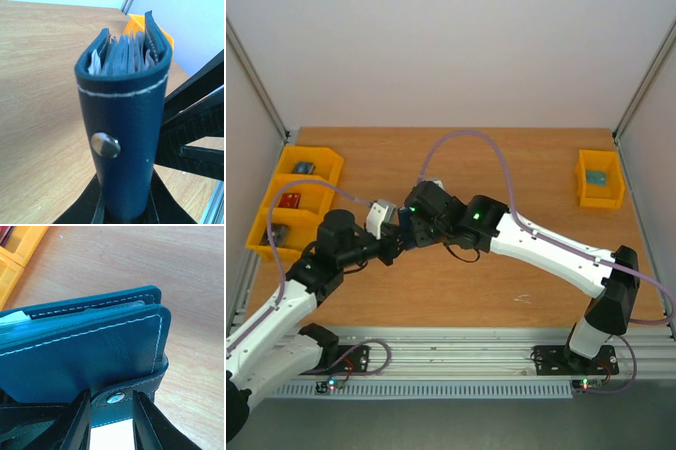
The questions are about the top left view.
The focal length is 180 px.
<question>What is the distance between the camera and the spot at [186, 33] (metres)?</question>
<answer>0.678 metres</answer>
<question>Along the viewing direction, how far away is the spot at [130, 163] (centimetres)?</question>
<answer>5.0 centimetres</answer>
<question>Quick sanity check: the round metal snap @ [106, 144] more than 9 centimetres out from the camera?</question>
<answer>No</answer>
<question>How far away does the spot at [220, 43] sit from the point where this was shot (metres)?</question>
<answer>0.610 metres</answer>
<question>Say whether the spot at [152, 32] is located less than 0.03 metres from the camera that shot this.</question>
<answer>No</answer>
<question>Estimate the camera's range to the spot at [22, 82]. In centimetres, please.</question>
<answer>36.6 centimetres</answer>
